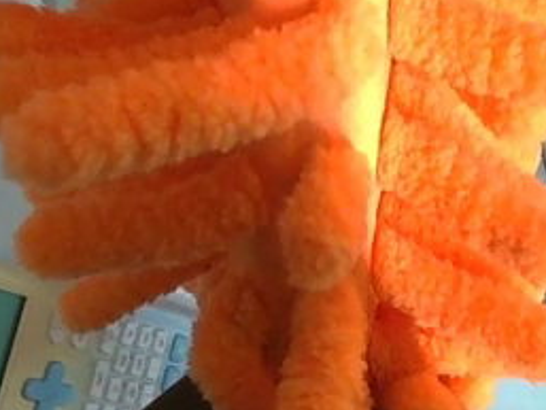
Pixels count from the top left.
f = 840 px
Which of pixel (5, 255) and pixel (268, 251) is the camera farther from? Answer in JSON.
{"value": "pixel (5, 255)"}

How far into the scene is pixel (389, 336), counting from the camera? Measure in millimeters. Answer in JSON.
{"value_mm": 97}

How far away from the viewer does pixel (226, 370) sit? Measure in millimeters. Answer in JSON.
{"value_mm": 95}

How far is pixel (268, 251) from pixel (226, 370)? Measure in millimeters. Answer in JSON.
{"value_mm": 15}

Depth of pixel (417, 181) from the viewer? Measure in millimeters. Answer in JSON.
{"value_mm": 95}

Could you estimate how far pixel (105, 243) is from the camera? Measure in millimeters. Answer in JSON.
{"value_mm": 91}

